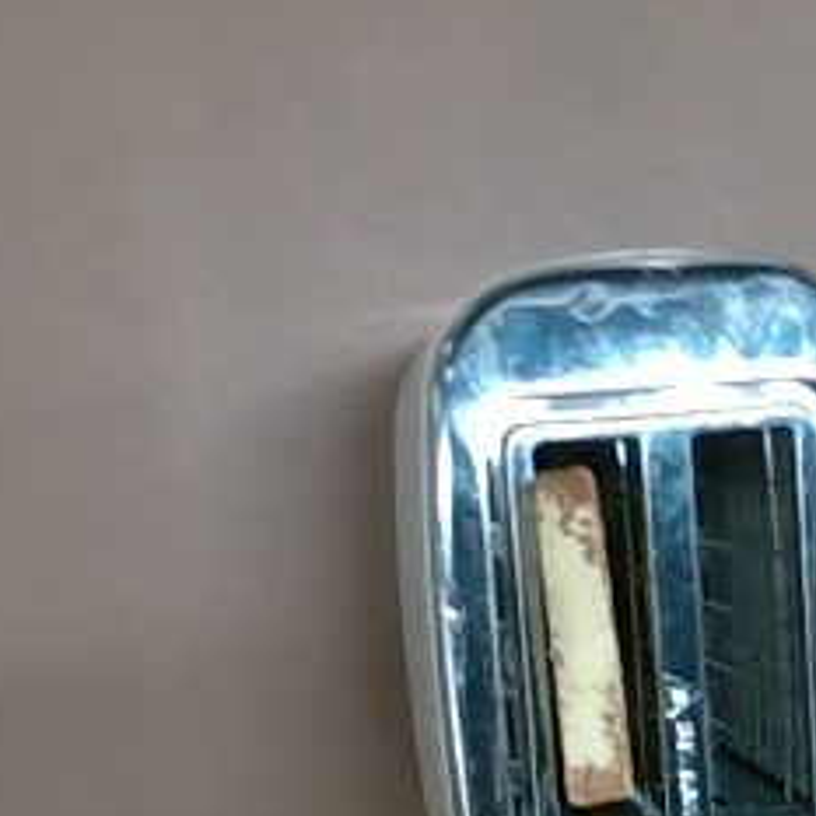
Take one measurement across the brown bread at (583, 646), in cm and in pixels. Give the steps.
Physical size ≈ 11.2 cm
Edge pixels: (563, 471), (601, 805)
Size in the image = √((601 - 563)² + (805 - 471)²) = 336 px
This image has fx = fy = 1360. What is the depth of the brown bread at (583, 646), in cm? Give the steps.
Depth = focal length · physical size / size in the image = 1360 · 11.2 / 336 = 45.3 cm
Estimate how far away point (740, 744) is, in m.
0.514
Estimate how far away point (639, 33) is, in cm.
60.0
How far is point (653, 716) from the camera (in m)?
0.455
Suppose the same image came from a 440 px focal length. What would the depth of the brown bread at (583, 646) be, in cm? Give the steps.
Depth = focal length · physical size / size in the image = 440 · 11.2 / 336 = 14.7 cm
